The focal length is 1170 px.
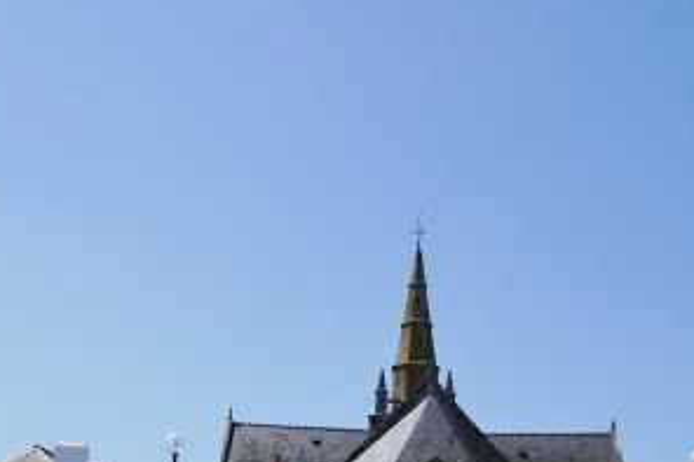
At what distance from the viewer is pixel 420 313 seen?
183ft

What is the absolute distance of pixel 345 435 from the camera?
49.0 m

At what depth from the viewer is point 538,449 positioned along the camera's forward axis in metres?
48.2

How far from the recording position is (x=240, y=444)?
4784cm

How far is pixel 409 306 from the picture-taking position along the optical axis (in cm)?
5608

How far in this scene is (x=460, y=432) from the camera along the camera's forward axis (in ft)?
118

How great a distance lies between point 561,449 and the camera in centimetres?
4806

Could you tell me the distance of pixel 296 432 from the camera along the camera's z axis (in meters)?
49.0
